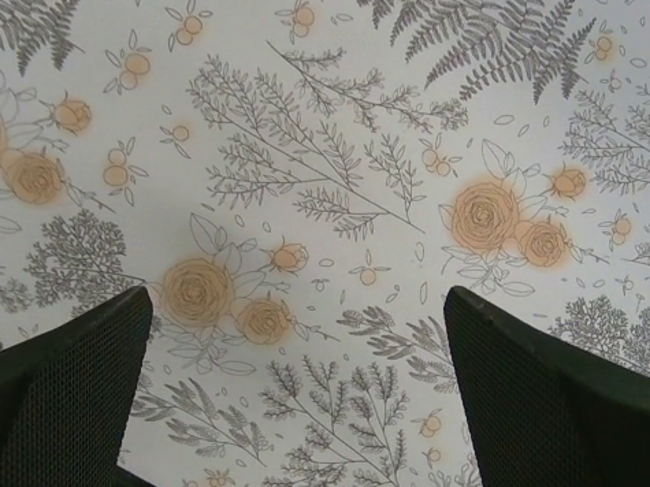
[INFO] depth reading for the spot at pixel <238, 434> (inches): 12.2
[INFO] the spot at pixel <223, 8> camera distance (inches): 11.2
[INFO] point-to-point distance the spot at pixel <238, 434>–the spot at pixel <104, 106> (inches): 7.8
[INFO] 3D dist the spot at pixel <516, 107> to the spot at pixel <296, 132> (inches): 5.1
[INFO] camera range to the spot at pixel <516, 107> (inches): 12.4
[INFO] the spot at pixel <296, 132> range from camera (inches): 11.7
